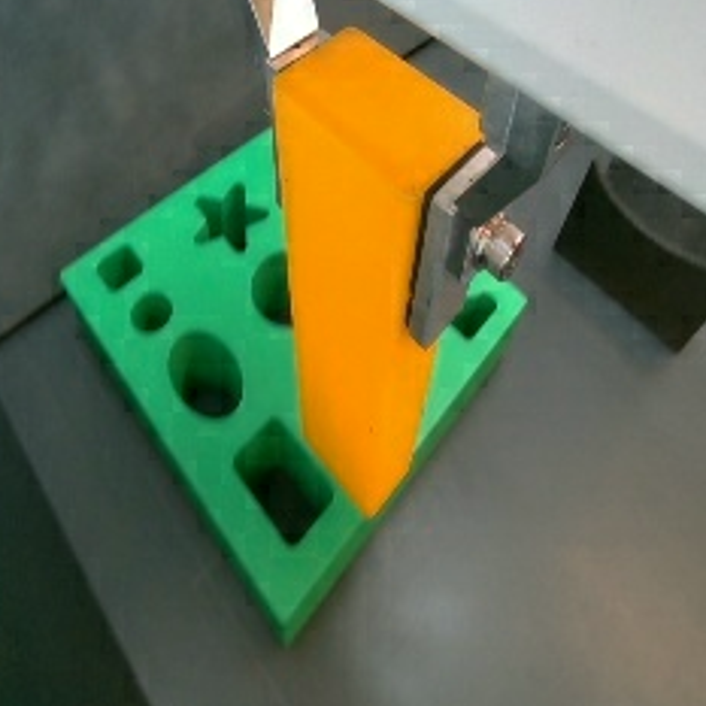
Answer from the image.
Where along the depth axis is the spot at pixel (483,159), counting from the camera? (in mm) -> 111 mm
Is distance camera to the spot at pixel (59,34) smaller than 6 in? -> nope
